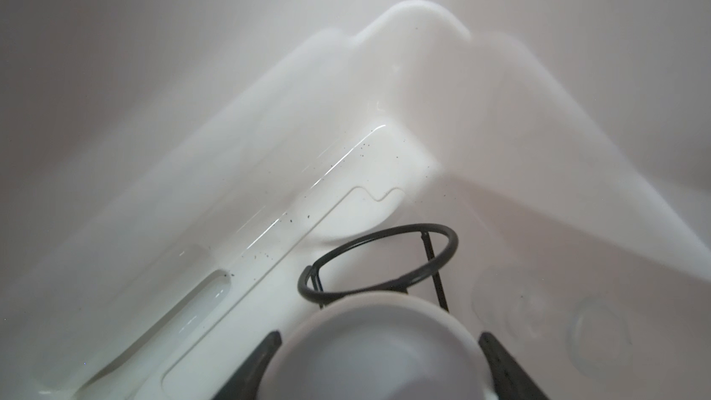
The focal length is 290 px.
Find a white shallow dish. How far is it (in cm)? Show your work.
Location: (379, 370)
Endpoints: (268, 365), (487, 365)
Size in pixels = 487 − 268 = 219 px
Real size ≈ 5.6 cm
Distance from the camera = focal length × real size ÷ size in pixels = 290 × 5.6 ÷ 219 = 7.4 cm
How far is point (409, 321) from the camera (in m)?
0.078
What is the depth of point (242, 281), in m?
0.190
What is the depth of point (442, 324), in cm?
7.6
